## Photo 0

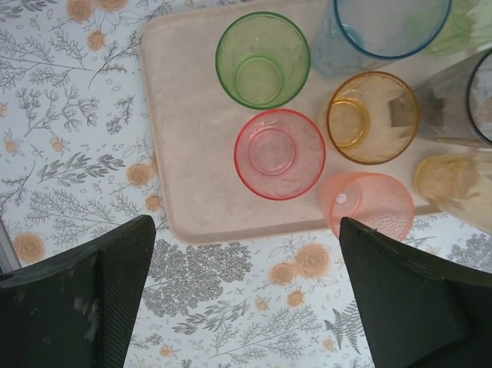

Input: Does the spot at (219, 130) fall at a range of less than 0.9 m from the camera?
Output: yes
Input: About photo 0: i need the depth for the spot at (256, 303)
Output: 0.395 m
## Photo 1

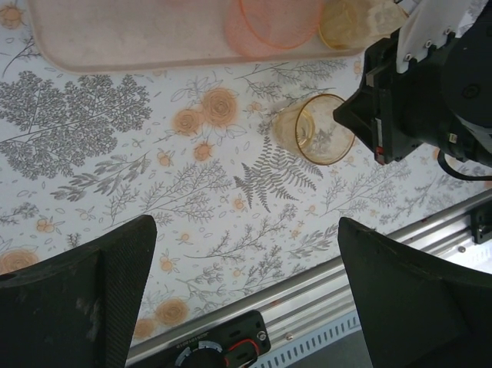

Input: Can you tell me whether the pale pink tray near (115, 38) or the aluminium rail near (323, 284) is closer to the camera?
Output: the pale pink tray
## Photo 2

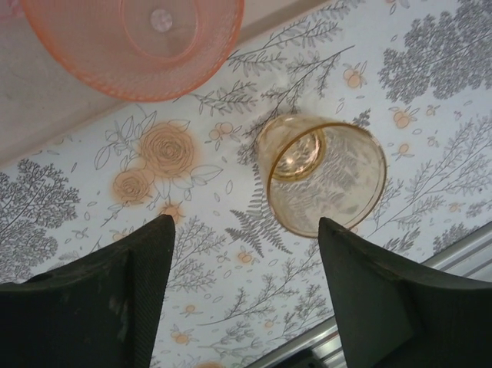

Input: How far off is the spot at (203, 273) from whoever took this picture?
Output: 0.283 m
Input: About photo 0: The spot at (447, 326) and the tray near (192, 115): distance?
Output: 0.331 m
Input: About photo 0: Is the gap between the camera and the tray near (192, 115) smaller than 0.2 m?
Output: no
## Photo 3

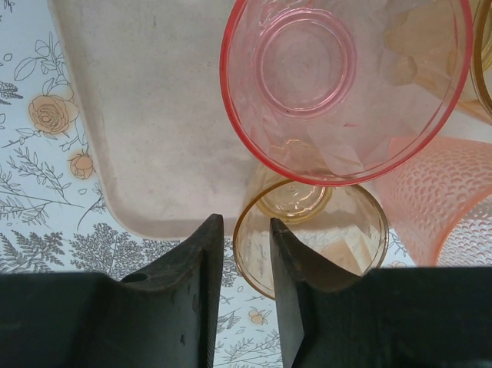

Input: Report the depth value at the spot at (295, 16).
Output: 0.174 m
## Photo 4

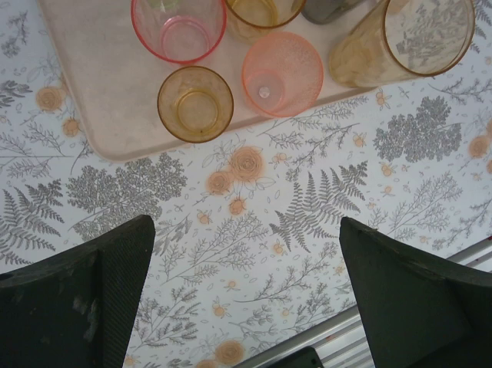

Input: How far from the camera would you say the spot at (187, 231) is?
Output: 0.389 m
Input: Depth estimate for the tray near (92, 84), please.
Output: 0.348 m
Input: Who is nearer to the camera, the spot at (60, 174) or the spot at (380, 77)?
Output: the spot at (380, 77)
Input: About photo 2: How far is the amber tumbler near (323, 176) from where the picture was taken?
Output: 0.262 m
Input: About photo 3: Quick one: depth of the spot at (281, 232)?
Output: 0.116 m
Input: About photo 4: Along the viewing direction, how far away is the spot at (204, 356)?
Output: 0.418 m
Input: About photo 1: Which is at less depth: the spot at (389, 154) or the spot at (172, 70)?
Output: the spot at (389, 154)
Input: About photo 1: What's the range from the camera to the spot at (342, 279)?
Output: 0.465 m
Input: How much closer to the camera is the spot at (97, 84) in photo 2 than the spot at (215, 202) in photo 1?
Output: 0.263 m
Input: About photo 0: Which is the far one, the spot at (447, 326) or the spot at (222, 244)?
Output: the spot at (222, 244)
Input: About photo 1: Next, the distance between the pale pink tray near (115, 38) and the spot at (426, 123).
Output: 0.297 m
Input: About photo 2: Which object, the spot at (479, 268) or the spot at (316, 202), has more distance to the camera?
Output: the spot at (479, 268)
